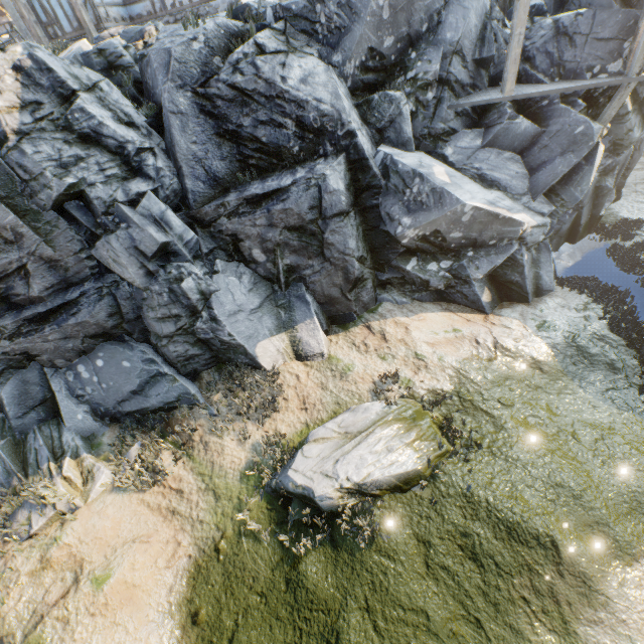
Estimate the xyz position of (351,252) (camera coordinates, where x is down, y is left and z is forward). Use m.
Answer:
(-2.00, -0.85, 9.20)

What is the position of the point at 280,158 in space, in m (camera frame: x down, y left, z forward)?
(-4.53, 1.16, 8.92)

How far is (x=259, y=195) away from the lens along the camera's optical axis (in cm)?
848

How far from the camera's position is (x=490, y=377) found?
9.10 meters

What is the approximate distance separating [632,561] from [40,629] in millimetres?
10847

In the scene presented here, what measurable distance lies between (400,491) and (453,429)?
212 centimetres

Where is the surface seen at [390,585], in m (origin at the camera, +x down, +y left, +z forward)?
(4.84, -1.27, 5.92)

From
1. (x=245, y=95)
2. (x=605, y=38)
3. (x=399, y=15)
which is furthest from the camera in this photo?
(x=605, y=38)

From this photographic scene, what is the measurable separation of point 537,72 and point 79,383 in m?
17.2

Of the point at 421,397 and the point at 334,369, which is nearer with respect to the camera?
the point at 421,397

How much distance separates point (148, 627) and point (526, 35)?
19.2 metres

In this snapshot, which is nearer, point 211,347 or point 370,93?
point 211,347

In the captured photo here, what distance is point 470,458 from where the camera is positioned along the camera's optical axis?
734 centimetres

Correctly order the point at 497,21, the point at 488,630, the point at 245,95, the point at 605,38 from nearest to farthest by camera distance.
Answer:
the point at 488,630 < the point at 245,95 < the point at 605,38 < the point at 497,21

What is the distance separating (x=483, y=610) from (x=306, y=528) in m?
3.43

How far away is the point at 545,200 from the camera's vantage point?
11117 mm

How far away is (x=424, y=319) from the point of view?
1069 cm

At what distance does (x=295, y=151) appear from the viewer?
8.88m

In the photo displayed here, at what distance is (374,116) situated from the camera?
9.66 m

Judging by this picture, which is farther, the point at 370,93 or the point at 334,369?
the point at 370,93

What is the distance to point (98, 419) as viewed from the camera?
28.6 feet

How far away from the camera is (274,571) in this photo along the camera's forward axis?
6316 mm

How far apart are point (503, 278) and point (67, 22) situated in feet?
62.9
